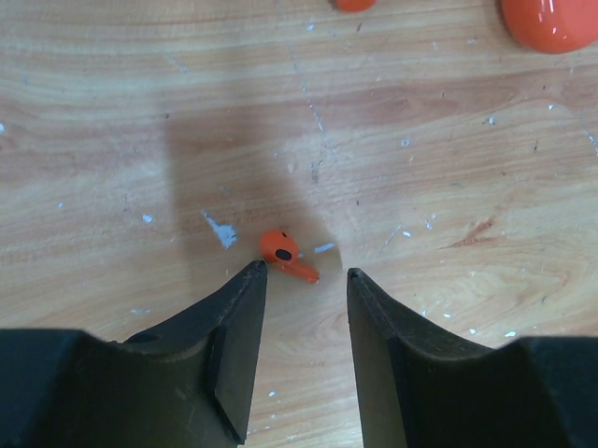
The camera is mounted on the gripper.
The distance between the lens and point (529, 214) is 174 mm.
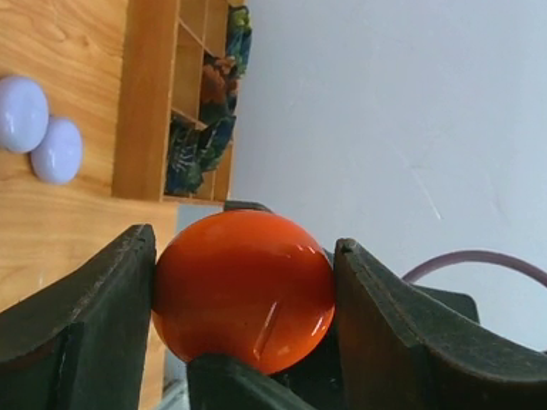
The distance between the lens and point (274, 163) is 779 mm.
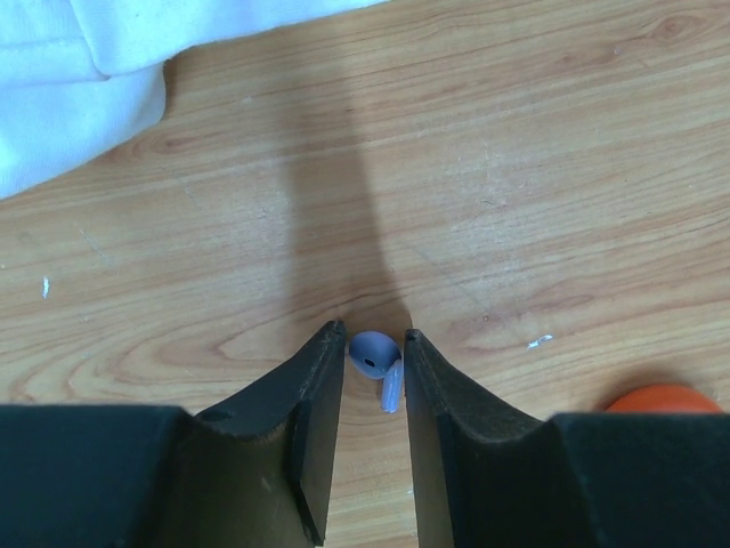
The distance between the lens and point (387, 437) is 168 mm.
